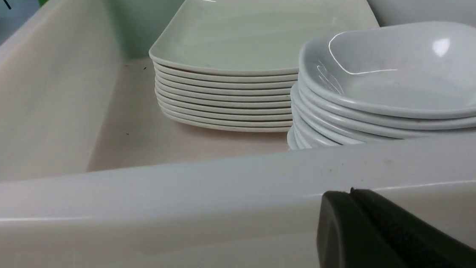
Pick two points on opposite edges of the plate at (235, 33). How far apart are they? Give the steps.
True span: about 23.5 cm
Edges: (157, 39), (377, 24)
Apparent span = sqrt((377 - 157)^2 + (39 - 24)^2) = 221 px
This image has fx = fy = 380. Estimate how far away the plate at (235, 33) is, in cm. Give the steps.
Depth = focal length * true span / apparent span = 380 * 23.5 / 221 = 40.4 cm
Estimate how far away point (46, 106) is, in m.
0.335
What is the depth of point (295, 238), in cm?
15.3
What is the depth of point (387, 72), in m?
0.273
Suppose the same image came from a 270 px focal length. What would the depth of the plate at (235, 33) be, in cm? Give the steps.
Depth = focal length * true span / apparent span = 270 * 23.5 / 221 = 28.7 cm
